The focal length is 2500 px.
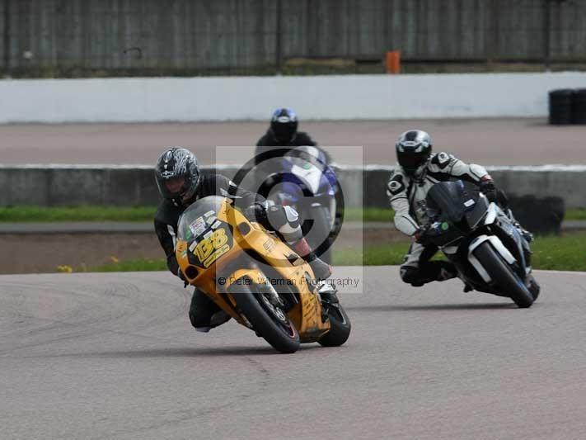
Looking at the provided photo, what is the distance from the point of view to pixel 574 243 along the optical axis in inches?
1134

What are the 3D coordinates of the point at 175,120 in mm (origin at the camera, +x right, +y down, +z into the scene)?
(-2865, -2441, 61246)

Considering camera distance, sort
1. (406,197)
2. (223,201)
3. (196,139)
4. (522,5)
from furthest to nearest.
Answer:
(522,5) → (196,139) → (406,197) → (223,201)

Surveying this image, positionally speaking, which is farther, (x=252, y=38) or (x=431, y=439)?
(x=252, y=38)

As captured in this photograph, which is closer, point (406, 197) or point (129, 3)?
point (406, 197)

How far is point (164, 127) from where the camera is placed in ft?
197

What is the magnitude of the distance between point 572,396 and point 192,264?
122 inches

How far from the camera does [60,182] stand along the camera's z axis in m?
42.0

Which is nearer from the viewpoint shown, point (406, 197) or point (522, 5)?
point (406, 197)

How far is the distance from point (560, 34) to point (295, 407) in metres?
56.0

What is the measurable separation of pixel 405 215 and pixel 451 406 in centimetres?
857

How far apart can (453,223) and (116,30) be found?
160 feet

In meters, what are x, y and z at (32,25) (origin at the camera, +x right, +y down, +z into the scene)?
(-6.95, -5.19, 66.74)

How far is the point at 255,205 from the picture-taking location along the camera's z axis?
14.3 metres

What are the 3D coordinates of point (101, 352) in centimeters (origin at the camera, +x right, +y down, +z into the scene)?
(-118, 82, 1543)

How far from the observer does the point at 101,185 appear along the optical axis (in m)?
41.8

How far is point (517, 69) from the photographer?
65446 mm

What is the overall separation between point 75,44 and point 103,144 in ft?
40.7

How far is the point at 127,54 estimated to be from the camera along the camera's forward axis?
66.2 meters

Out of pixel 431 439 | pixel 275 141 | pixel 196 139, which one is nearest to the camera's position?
pixel 431 439

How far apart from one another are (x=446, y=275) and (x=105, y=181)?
72.5 ft

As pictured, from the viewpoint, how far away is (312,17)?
67313 mm

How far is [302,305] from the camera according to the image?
559 inches
